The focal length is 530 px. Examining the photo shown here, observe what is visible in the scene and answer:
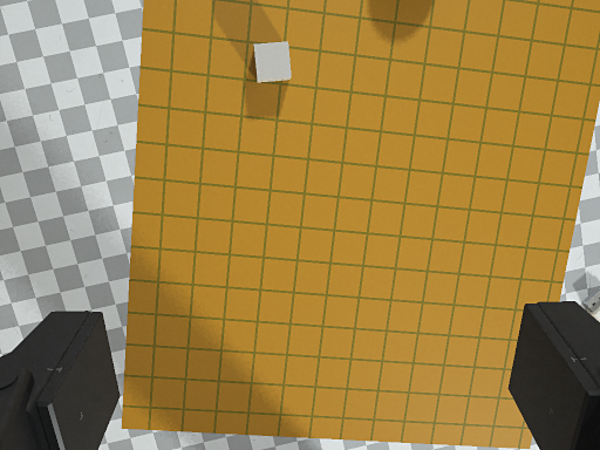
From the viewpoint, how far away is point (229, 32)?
31.6 centimetres

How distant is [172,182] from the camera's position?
0.329m

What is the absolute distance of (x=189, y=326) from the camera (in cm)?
34.7

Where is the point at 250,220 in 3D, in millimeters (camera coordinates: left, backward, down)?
(32, -338, -3)

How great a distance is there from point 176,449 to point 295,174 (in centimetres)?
20.5

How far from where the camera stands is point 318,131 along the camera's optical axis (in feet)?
1.085

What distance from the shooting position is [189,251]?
338mm

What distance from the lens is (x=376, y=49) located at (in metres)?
0.324

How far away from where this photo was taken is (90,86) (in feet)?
1.034

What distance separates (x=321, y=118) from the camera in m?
0.329

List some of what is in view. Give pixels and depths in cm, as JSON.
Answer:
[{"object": "cube", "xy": [272, 61], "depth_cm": 30.2}]

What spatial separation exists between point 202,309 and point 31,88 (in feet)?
0.556

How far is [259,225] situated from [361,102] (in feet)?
0.330

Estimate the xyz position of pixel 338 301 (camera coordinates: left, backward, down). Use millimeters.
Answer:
(-25, -352, 51)

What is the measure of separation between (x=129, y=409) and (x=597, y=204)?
1.123 ft

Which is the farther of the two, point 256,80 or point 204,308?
point 204,308
